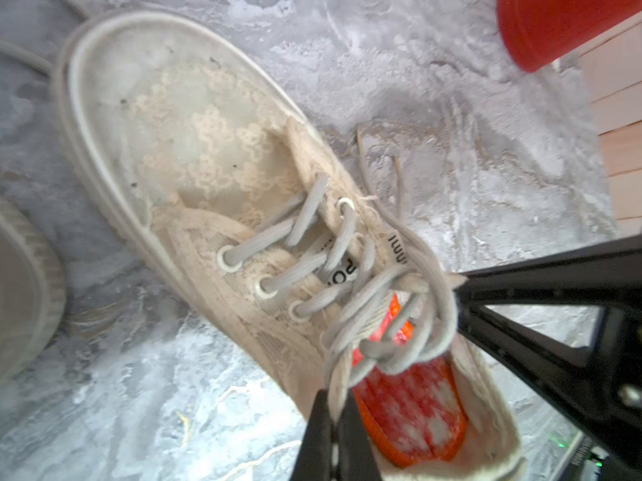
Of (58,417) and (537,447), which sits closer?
(58,417)

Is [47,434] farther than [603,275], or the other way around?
[47,434]

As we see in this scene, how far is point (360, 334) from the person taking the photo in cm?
9.2

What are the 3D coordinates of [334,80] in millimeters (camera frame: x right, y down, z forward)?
(10, -105, 191)

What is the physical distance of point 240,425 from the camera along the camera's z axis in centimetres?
15.3

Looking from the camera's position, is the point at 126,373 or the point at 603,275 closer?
the point at 603,275

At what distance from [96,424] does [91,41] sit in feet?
0.500

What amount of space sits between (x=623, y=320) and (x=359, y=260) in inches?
3.32

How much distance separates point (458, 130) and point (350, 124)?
0.115 metres

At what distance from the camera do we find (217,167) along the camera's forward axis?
0.119m

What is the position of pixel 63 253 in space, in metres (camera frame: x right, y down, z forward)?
(-0.117, 0.005, 0.129)

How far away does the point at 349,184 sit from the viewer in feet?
0.405

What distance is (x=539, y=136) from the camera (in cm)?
29.4

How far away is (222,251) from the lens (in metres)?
0.100

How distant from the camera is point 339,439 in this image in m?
0.070

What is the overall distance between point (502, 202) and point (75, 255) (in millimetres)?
326

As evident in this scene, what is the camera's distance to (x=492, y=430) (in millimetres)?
108

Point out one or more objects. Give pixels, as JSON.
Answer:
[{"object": "orange insole", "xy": [414, 409]}, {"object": "tied laces", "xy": [377, 316]}]
